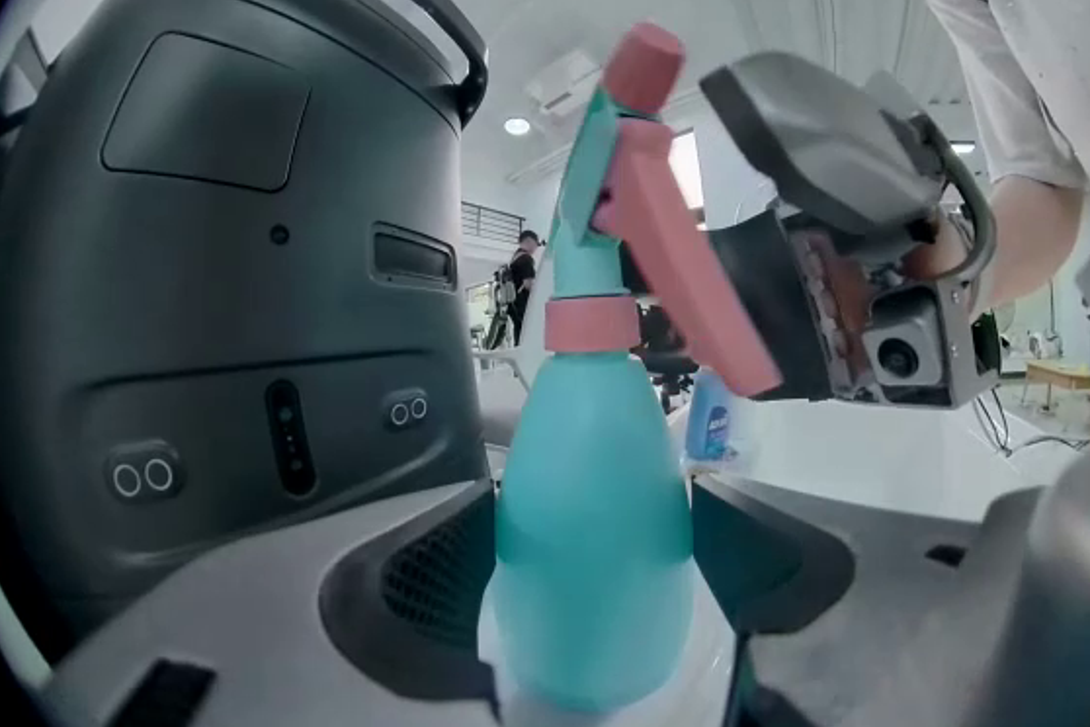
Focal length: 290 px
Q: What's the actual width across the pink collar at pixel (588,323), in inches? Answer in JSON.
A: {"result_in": 0.6}
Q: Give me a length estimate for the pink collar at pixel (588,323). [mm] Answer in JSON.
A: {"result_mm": 26}
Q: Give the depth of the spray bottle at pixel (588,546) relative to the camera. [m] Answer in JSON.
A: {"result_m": 0.066}
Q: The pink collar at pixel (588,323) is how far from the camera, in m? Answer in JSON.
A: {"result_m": 0.079}
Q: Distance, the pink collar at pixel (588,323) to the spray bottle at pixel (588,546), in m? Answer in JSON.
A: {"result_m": 0.058}
